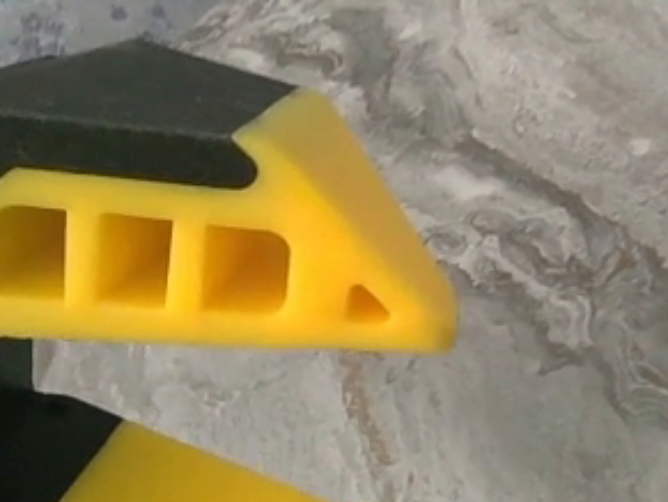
Q: From this vantage point, how far off is the spot at (299,331)? I need it in cm.
A: 10.8
Q: What depth does the camera see the spot at (10,315) at? I need it in cm.
A: 10.1
Q: What is the depth value of the spot at (120,90)? I need it in cm.
A: 10.9
